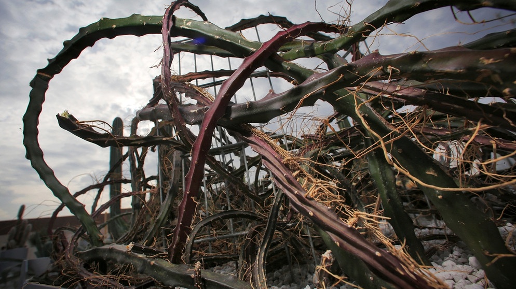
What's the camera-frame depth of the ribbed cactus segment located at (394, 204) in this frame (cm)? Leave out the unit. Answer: 63.7
